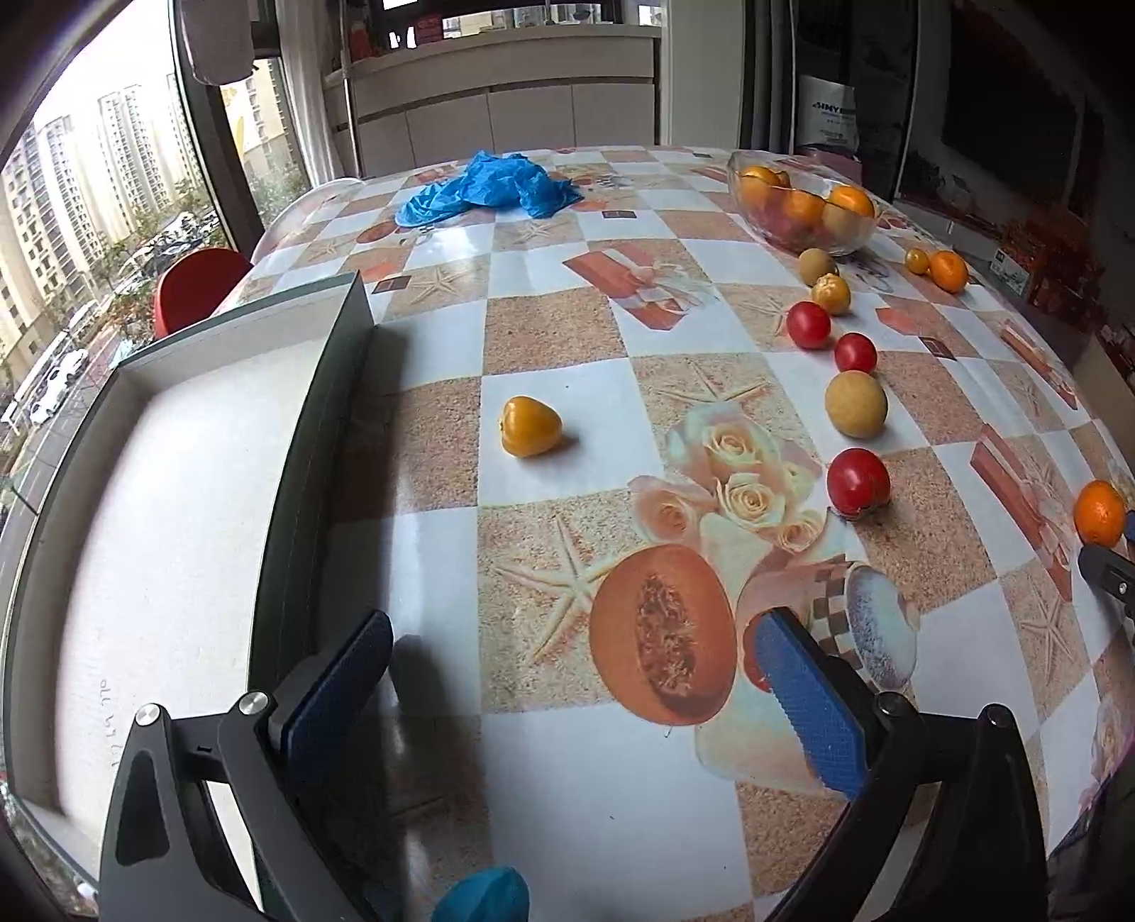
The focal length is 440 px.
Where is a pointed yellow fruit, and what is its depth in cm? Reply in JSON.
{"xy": [529, 428], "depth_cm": 14.3}
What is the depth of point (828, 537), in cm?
12.8
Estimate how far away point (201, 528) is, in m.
0.134
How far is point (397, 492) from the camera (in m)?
0.147
